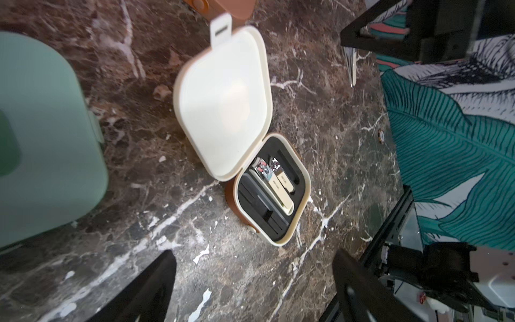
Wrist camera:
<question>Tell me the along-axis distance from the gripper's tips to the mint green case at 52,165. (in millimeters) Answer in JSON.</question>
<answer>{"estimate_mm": 29}</answer>
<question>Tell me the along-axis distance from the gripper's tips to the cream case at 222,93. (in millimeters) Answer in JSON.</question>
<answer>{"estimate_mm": 81}</answer>
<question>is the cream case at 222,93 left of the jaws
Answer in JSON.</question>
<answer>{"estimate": true}</answer>
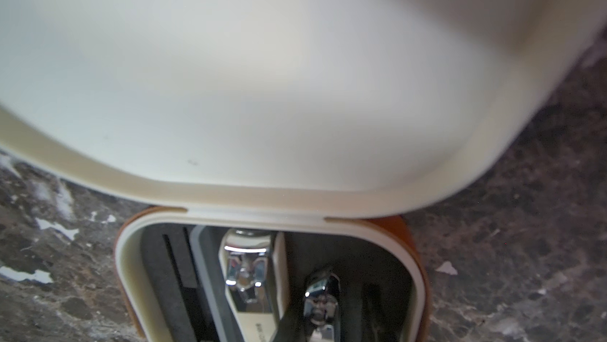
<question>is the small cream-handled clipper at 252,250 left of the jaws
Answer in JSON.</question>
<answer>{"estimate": true}</answer>
